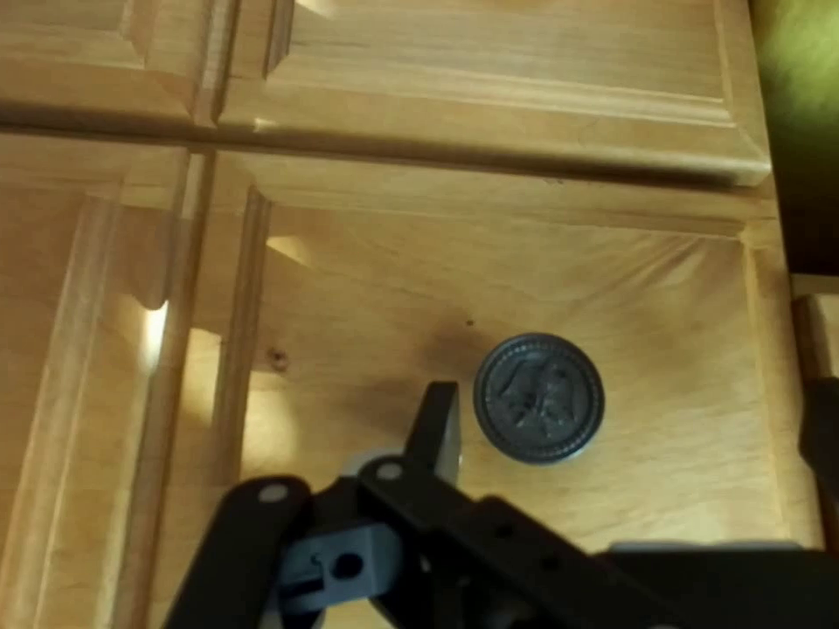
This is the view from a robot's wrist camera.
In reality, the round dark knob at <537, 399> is 3 cm wide.
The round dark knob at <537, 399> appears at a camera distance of 15 cm.
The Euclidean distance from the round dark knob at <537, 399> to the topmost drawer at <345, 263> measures 6 cm.
